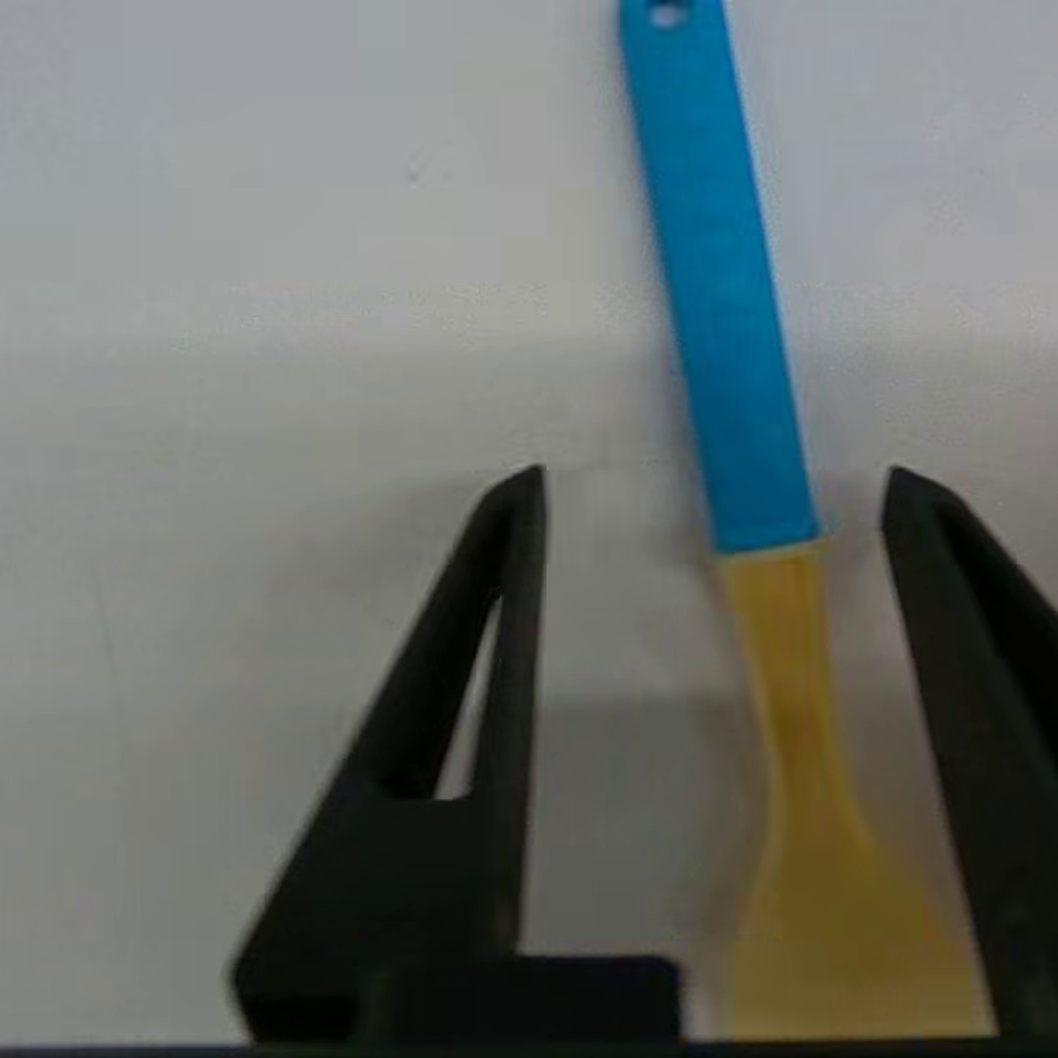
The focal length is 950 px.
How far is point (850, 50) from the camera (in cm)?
13.1
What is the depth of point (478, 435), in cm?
13.5
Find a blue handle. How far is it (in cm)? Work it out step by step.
Location: (682, 85)
Edge pixels: (666, 280), (768, 260)
Size in pixels = √((768 − 666)² + (280 − 260)²) = 104 px
Physical size ≈ 1.4 cm
Depth = focal length × physical size / size in pixels = 950 × 1.4 / 104 = 12.8 cm
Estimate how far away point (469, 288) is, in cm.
13.2
